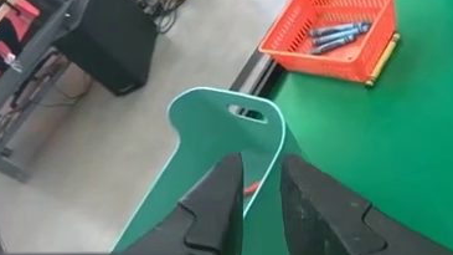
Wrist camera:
Suppose you drive the end effector forward by 30 in. Would you still come up short of the teal bin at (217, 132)? -> nope
Could you tell me how far to the left or right the teal bin is from the fingers? -> 0.8 in left
